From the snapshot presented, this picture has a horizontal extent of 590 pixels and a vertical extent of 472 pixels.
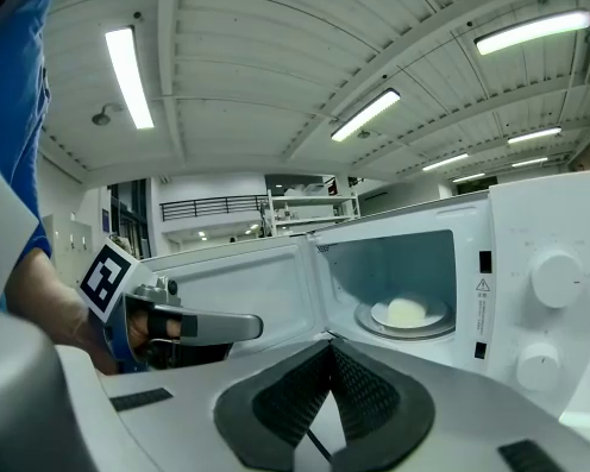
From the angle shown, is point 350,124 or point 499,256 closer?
point 499,256

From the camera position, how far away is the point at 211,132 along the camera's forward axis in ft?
8.152

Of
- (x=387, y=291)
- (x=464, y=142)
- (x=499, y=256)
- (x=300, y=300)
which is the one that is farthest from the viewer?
(x=464, y=142)

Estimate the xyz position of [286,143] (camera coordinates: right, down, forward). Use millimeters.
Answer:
(-202, -1641, 3050)

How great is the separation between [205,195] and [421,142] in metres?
4.741

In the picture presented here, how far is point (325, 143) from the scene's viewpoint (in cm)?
292.1

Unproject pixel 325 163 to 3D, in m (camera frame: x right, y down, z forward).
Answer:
(0.599, -1.552, 3.637)

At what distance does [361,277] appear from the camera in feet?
1.443

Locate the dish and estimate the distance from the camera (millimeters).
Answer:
(406,312), 255 millimeters

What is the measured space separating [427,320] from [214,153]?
3686 millimetres

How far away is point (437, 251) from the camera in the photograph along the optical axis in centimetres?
34.4

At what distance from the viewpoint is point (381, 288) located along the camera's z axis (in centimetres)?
45.9

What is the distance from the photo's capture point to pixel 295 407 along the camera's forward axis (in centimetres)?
6.4

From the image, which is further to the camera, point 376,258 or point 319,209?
point 319,209

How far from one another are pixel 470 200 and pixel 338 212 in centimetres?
373.7

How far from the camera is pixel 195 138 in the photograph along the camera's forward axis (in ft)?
8.310

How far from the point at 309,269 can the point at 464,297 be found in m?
0.285

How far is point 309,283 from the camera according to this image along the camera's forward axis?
0.368 metres
